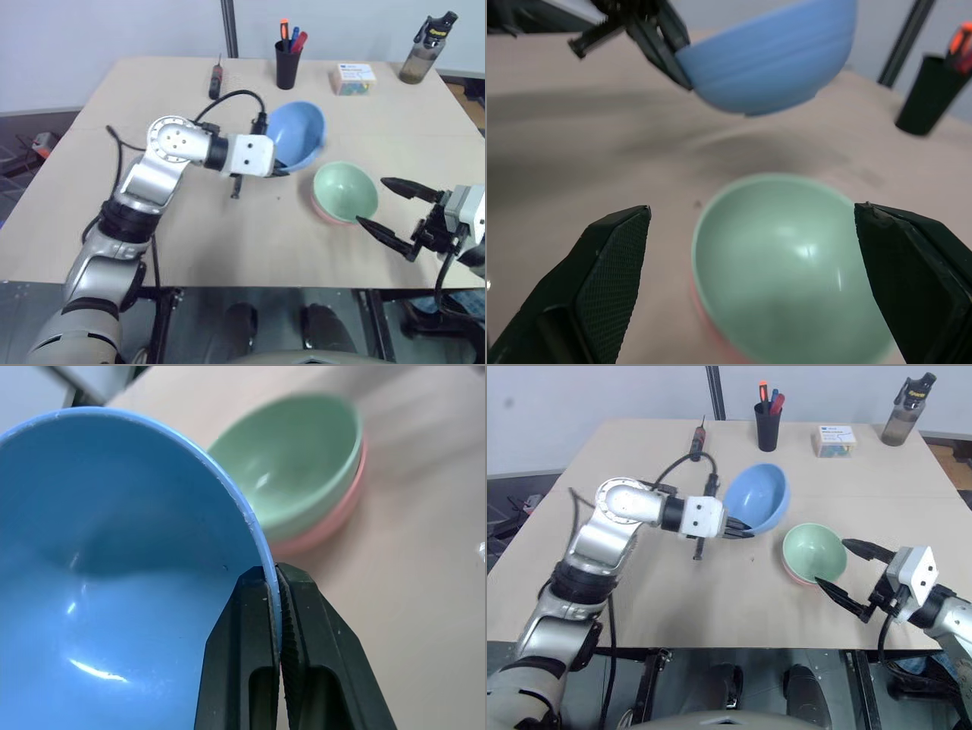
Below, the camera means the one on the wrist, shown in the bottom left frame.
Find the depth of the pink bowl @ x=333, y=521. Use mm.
Roughly 207 millimetres
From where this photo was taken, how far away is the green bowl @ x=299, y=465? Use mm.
Roughly 272 millimetres
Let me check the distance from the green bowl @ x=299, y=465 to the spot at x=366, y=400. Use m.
Roughly 0.089 metres
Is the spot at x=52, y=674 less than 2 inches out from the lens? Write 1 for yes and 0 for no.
0
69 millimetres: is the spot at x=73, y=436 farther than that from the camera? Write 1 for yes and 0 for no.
1
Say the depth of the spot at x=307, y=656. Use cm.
Roughly 6.1 centimetres
